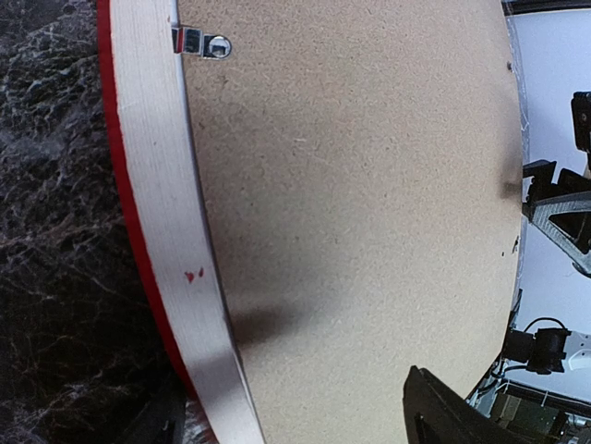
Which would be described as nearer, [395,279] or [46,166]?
[46,166]

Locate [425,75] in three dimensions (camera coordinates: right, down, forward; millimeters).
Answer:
(79, -84, 156)

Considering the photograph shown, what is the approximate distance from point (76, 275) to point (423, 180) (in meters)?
0.164

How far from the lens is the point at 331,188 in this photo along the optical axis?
0.118 metres

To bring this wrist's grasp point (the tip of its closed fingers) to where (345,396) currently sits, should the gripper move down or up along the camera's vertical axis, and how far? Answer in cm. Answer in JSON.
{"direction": "down", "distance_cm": 3.3}

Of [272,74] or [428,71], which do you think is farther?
[428,71]

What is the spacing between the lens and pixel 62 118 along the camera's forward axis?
0.217 feet

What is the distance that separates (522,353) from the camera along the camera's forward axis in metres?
0.461

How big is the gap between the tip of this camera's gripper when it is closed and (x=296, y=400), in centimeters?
3.4

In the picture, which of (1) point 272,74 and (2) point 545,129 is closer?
(1) point 272,74

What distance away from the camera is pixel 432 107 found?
163 mm

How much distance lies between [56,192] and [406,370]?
20.7 centimetres

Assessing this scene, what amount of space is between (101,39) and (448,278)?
23.1 centimetres

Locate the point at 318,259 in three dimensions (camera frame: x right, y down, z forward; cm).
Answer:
(1.1, 1.3, 11.7)

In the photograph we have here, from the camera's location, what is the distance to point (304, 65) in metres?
0.103

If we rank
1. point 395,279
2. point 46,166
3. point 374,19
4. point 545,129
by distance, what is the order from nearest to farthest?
point 46,166 < point 374,19 < point 395,279 < point 545,129

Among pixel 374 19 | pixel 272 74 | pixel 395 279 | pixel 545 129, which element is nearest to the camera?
pixel 272 74

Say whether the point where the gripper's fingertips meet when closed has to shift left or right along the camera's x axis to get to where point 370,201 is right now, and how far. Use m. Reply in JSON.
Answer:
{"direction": "right", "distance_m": 0.033}

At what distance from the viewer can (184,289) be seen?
86mm

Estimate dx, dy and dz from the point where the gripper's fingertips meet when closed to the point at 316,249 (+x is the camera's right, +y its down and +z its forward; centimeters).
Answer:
(0.8, -4.5, 2.4)

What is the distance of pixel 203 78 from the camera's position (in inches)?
3.21

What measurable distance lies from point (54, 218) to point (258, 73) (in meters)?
0.074

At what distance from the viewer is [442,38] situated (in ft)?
0.560

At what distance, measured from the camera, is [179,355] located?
0.088 meters

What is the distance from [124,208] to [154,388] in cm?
5.2

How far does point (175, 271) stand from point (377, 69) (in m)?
0.118

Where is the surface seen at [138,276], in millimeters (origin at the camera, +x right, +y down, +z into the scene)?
(-44, 15, 86)
